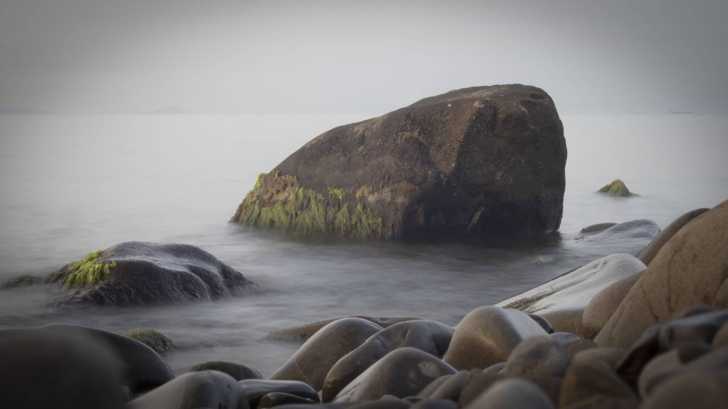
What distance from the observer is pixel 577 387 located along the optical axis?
73.1 inches

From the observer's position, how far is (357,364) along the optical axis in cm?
384

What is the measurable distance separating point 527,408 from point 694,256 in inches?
79.0

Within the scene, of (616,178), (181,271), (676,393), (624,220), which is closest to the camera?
(676,393)

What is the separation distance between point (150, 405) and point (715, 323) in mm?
2566

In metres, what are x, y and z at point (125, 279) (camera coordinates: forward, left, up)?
(7.24, 2.85, -0.89)

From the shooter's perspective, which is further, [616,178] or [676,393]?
[616,178]

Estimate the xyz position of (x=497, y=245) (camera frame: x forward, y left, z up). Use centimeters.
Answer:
(1085, -239, -73)

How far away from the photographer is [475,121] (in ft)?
35.4

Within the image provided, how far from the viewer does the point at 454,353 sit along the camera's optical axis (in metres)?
3.78

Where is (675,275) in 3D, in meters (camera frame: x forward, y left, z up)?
(3.22, -1.66, -0.38)

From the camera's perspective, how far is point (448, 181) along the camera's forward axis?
1077cm

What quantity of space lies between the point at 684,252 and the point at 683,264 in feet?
0.24

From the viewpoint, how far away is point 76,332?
3.07 m

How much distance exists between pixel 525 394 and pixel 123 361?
316 centimetres

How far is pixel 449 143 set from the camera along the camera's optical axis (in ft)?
35.7

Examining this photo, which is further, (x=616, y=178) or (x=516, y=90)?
(x=616, y=178)

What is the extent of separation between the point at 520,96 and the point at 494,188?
1.77 metres

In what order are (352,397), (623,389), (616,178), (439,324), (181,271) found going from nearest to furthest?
1. (623,389)
2. (352,397)
3. (439,324)
4. (181,271)
5. (616,178)

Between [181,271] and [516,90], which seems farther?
[516,90]

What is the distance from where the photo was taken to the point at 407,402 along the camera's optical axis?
2350 millimetres

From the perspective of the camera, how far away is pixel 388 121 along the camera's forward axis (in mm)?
11602

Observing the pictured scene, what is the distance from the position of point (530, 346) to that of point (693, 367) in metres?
0.73
